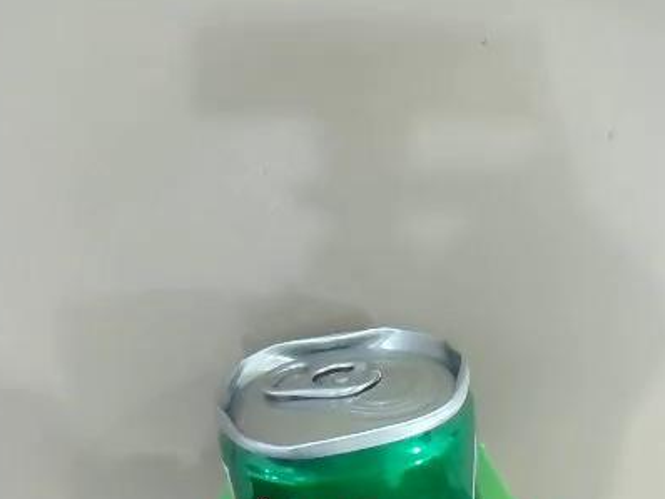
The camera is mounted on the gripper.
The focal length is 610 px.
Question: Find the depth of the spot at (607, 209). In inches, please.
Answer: 5.4 inches from the camera.

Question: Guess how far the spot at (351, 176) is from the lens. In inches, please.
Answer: Looks like 5.3 inches.

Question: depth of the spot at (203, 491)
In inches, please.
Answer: Maybe 5.9 inches.

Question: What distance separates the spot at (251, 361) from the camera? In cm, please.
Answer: Somewhere near 12.3 centimeters.

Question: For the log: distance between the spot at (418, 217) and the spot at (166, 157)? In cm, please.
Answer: Approximately 5.9 centimeters.

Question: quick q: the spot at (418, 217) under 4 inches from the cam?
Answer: No.

